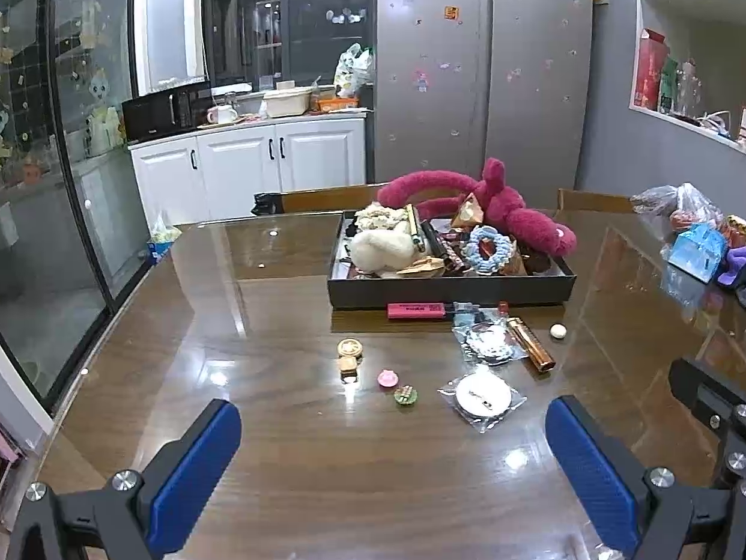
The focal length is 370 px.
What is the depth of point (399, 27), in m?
1.102
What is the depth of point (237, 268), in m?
0.528
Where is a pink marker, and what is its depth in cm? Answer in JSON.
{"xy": [416, 309], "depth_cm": 43.0}
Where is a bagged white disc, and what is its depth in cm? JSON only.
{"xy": [483, 396], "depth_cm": 32.8}
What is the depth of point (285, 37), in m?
1.743
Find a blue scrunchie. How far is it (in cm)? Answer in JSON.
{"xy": [485, 249], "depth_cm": 46.3}
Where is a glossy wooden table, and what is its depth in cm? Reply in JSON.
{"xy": [296, 479], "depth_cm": 26.4}
